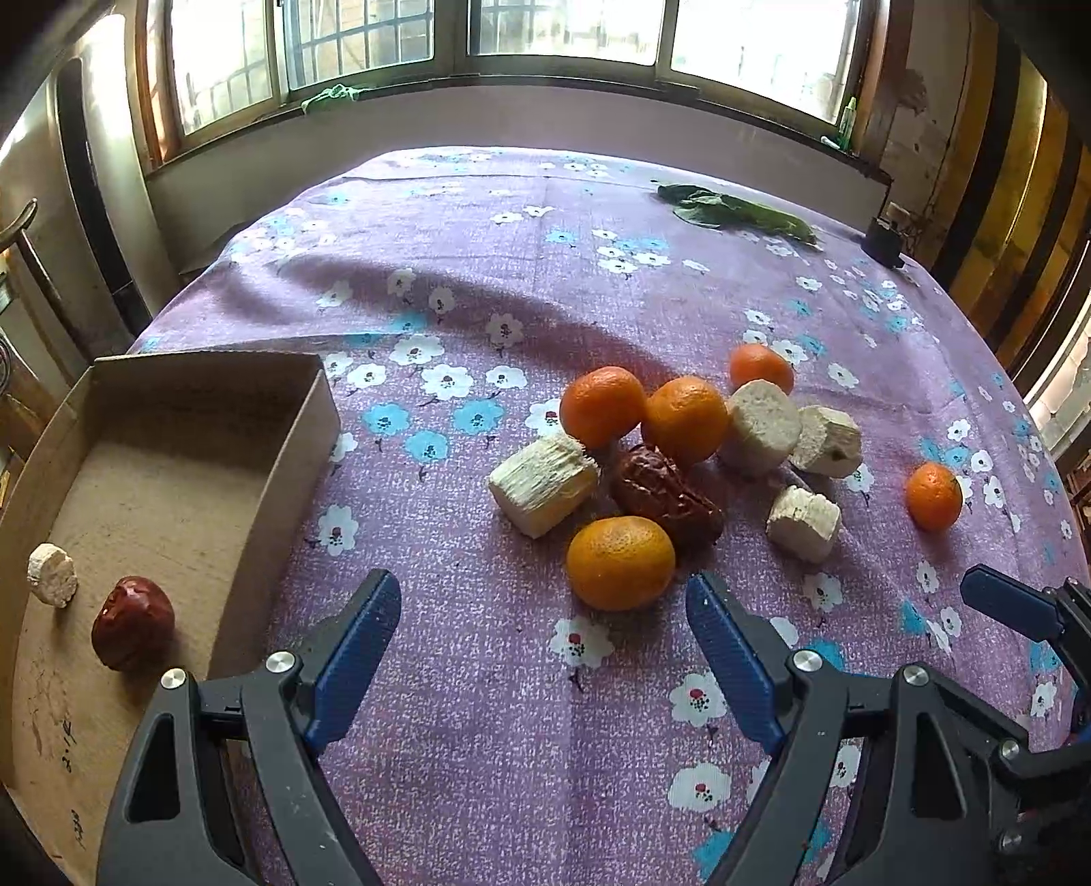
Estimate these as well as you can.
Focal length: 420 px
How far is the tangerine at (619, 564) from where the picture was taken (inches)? roughly 4.6 inches
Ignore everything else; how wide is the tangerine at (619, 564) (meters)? roughly 0.033 meters
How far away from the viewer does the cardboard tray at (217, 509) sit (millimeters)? roughly 140 millimeters
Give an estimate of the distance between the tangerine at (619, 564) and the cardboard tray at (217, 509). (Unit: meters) roughly 0.165 meters
